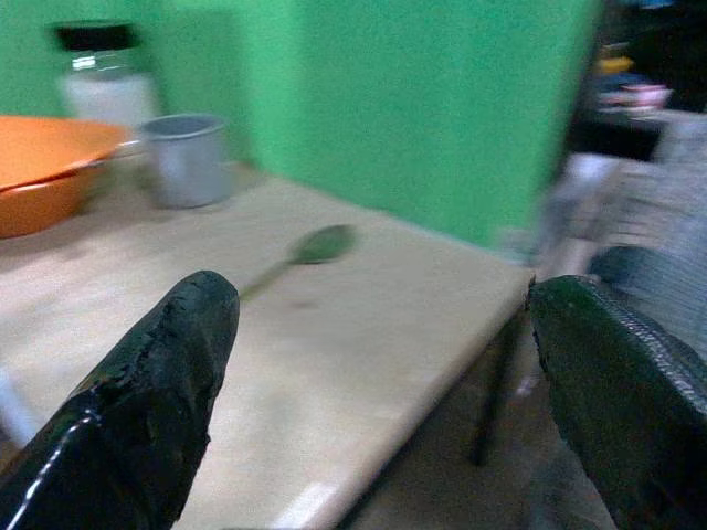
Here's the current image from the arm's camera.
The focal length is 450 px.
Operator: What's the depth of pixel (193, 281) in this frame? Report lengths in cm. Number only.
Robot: 9.1
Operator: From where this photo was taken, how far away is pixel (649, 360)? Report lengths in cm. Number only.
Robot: 6.5
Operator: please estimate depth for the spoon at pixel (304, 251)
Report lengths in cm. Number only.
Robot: 37.2
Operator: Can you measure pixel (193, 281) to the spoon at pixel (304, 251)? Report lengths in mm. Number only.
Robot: 281
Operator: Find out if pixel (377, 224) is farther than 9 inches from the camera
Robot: Yes
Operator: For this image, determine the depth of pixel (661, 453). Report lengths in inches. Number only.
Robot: 2.4
